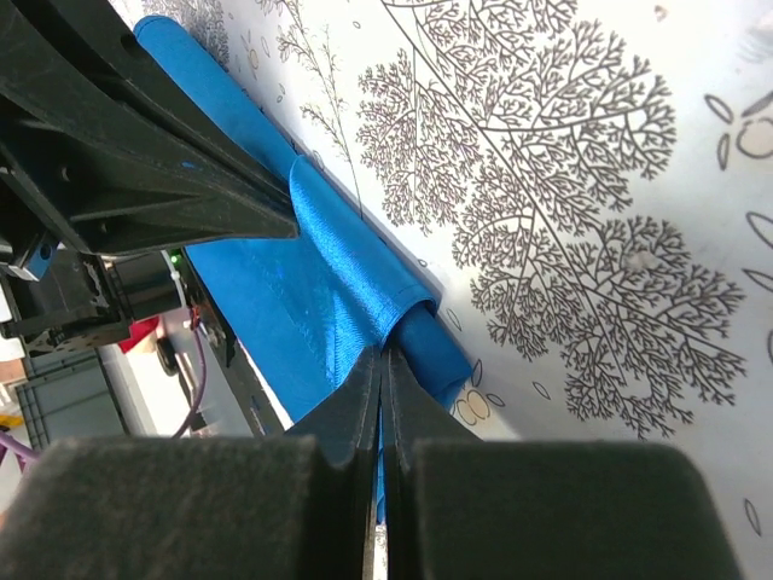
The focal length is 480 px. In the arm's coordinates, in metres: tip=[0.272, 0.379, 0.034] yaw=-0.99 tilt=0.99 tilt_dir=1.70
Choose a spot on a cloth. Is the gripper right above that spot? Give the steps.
Cloth: pixel (312, 299)
Where the gripper would land: (423, 338)
Error right in the picture ≈ -0.052 m
Error up in the picture ≈ -0.004 m
Picture right, in the arm's axes = (cos(yaw), sin(yaw)) = (cos(-0.99), sin(-0.99)) = (0.549, -0.836)
Picture up, in the arm's axes = (-sin(yaw), cos(yaw)) = (0.836, 0.549)
Move = error right * picture right + error up * picture up = -0.052 * (0.549, -0.836) + (-0.004) * (0.836, 0.549) = (-0.032, 0.041) m
Target = tip + move = (0.272, 0.379) + (-0.032, 0.041) = (0.240, 0.420) m
Distance to move = sqrt((-0.032)^2 + 0.041^2) = 0.052 m
Lined up (within 0.02 m)? 0.052 >= 0.02, so no
